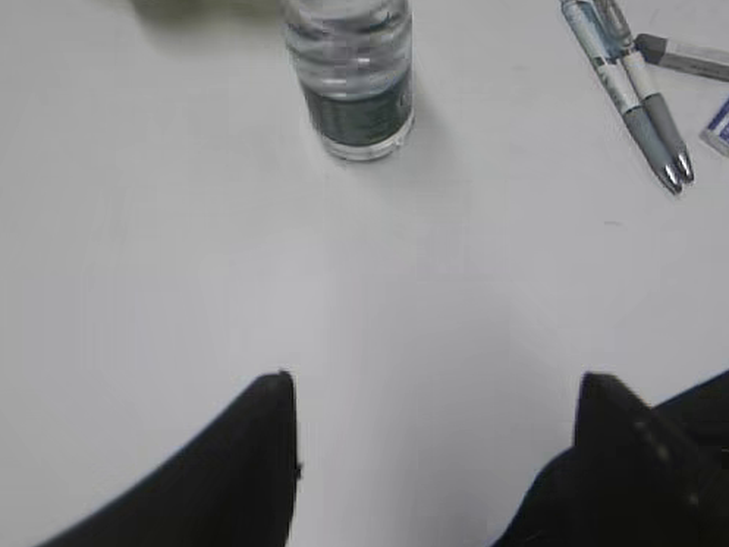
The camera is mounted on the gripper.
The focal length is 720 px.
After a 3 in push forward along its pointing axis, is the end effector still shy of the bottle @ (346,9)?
Yes.

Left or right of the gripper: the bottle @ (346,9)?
Left.

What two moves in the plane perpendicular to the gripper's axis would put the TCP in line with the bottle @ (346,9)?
Left by 1.2 in / up by 2.2 in.

